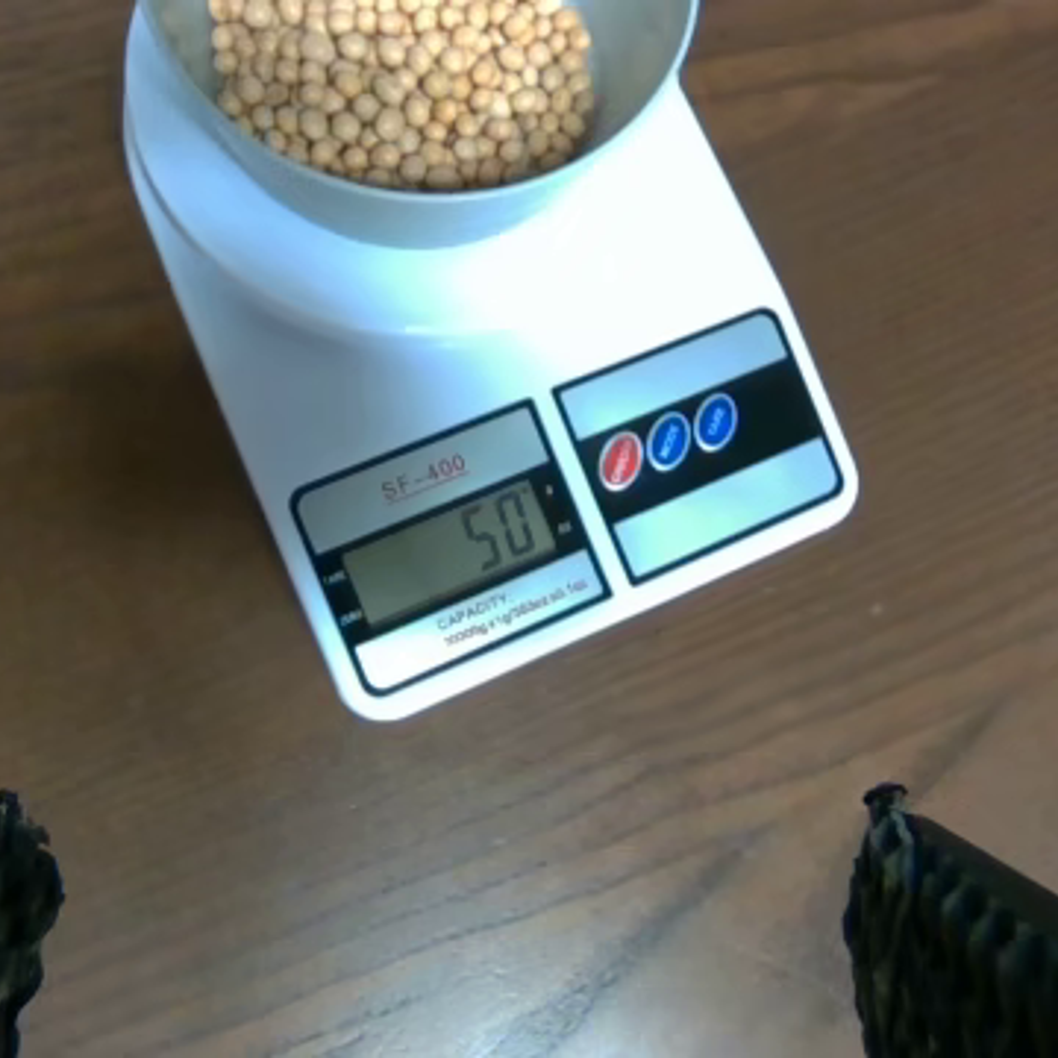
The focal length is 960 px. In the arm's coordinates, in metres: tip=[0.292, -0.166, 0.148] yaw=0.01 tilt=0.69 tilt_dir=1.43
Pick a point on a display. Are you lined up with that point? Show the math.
Display: pixel (483, 539)
Going straight down, the gripper lands at: (381, 796)
Gap right in the picture ≈ 0.023 m
Gap up in the picture ≈ 0.064 m
Picture right, in the arm's axes = (cos(yaw), sin(yaw)) = (cos(0.01), sin(0.01)) = (1.000, 0.010)
Picture up, in the arm's axes = (-sin(yaw), cos(yaw)) = (-0.010, 1.000)
Move = gap right × picture right + gap up × picture up = 0.023 × (1.000, 0.010) + 0.064 × (-0.010, 1.000) = (0.022, 0.064) m
Goal = tip + move = (0.292, -0.166) + (0.022, 0.064) = (0.314, -0.102) m
Distance to move = √(0.022² + 0.064²) = 0.068 m
Lined up (within 0.02 m)? 0.068 ≥ 0.02, so no
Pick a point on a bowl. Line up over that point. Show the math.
Bowl: pixel (618, 60)
Going straight down, the gripper lands at: (381, 796)
Gap right in the picture ≈ 0.050 m
Gap up in the picture ≈ 0.174 m
Picture right, in the arm's axes = (cos(yaw), sin(yaw)) = (cos(0.01), sin(0.01)) = (1.000, 0.010)
Picture up, in the arm's axes = (-sin(yaw), cos(yaw)) = (-0.010, 1.000)
Move = gap right × picture right + gap up × picture up = 0.050 × (1.000, 0.010) + 0.174 × (-0.010, 1.000) = (0.048, 0.174) m
Goal = tip + move = (0.292, -0.166) + (0.048, 0.174) = (0.340, 0.008) m
Distance to move = √(0.048² + 0.174²) = 0.180 m
Already lined up (within 0.02 m)? 0.180 ≥ 0.02, so no
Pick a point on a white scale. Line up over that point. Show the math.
White scale: pixel (527, 409)
Going straight down, the gripper lands at: (381, 796)
Gap right in the picture ≈ 0.034 m
Gap up in the picture ≈ 0.098 m
Picture right, in the arm's axes = (cos(yaw), sin(yaw)) = (cos(0.01), sin(0.01)) = (1.000, 0.010)
Picture up, in the arm's axes = (-sin(yaw), cos(yaw)) = (-0.010, 1.000)
Move = gap right × picture right + gap up × picture up = 0.034 × (1.000, 0.010) + 0.098 × (-0.010, 1.000) = (0.033, 0.098) m
Goal = tip + move = (0.292, -0.166) + (0.033, 0.098) = (0.325, -0.068) m
Distance to move = √(0.033² + 0.098²) = 0.103 m
Already lined up (within 0.02 m)? 0.103 ≥ 0.02, so no
